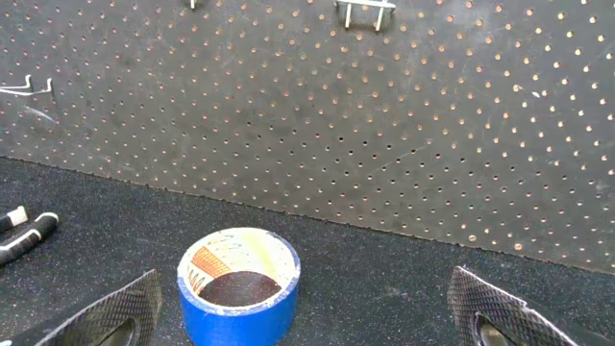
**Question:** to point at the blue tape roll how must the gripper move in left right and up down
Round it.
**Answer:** left: 4cm and down: 11cm

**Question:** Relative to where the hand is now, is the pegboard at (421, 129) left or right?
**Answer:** right

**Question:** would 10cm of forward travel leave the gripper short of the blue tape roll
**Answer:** nope

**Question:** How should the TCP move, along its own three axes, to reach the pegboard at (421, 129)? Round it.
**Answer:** right: 11cm, down: 4cm and forward: 23cm

